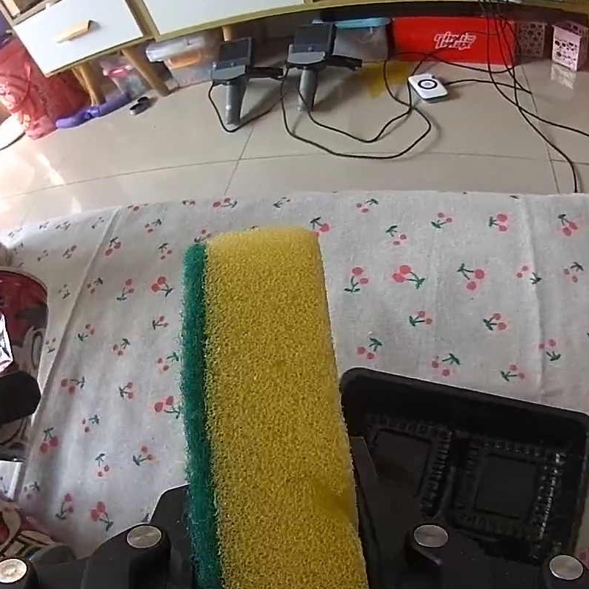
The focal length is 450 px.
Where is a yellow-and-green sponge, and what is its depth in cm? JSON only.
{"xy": [278, 430], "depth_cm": 8.0}
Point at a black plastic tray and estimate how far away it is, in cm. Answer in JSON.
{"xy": [476, 467], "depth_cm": 18.4}
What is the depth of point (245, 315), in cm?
8.9
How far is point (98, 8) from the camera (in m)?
0.784
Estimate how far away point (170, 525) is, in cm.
8.2
